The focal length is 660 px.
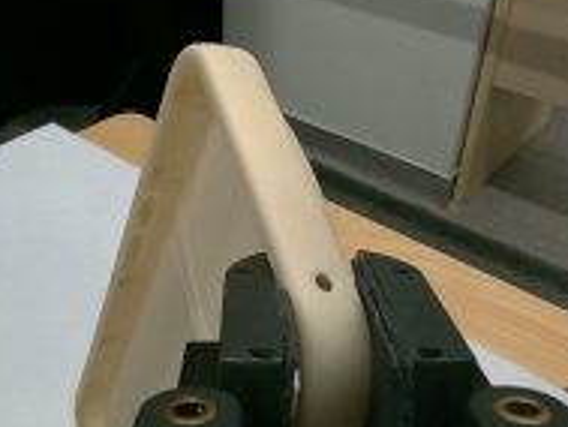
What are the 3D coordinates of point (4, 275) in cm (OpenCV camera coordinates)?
(-20.9, 4.6, 47.8)

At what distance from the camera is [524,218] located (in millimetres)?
1662

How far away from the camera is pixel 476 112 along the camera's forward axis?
1535 millimetres

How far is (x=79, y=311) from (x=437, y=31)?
1.23 m

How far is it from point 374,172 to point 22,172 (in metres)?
1.29

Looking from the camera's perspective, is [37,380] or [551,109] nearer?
[37,380]

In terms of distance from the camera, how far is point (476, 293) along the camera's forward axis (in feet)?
1.66

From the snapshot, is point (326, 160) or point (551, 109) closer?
point (326, 160)

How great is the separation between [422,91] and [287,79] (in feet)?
1.34

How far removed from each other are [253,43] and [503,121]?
69.4 cm

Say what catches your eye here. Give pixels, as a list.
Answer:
- cream lid (229, 224)

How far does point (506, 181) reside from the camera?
70.69 inches

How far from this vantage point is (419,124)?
162.9 cm

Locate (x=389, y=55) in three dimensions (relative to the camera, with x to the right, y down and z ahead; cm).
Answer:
(24.7, -36.9, 158.7)

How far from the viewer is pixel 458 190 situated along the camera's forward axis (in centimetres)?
166.1

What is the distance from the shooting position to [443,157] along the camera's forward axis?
5.362 ft

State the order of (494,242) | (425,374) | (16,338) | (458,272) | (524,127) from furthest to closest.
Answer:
(524,127)
(494,242)
(458,272)
(16,338)
(425,374)

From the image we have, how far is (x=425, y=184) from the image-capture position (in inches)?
67.20
